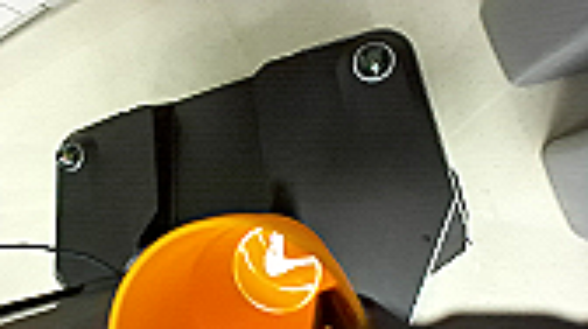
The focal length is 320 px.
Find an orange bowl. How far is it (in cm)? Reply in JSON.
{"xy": [232, 274], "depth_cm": 17.9}
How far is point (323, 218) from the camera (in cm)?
41.4
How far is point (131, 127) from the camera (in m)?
0.545
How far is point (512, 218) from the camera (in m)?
0.608
